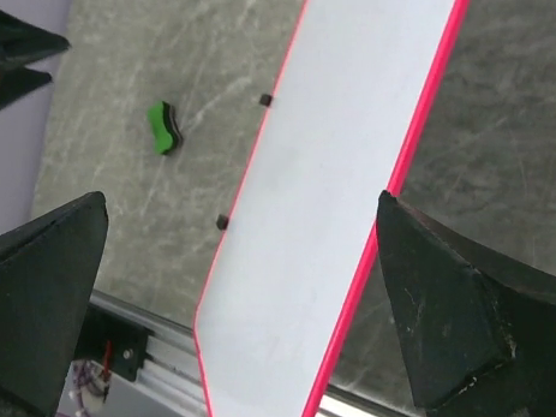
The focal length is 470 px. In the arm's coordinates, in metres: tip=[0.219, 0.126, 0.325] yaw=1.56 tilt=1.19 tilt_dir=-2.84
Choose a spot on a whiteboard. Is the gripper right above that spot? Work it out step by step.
Whiteboard: at (383, 10)
Where the gripper would land: (487, 232)
Error right in the picture ≈ -0.018 m
Error up in the picture ≈ 0.146 m
Picture right, in the arm's axes = (cos(yaw), sin(yaw)) = (cos(1.56), sin(1.56)) = (0.011, 1.000)
Picture up, in the arm's axes = (-sin(yaw), cos(yaw)) = (-1.000, 0.011)
Move = error right × picture right + error up × picture up = -0.018 × (0.011, 1.000) + 0.146 × (-1.000, 0.011) = (-0.146, -0.016) m
Goal = tip + move = (0.219, 0.126) + (-0.146, -0.016) = (0.073, 0.110) m
Distance to move = √((-0.146)² + (-0.016)²) = 0.147 m
Lined up (within 0.02 m)? 0.147 ≥ 0.02, so no
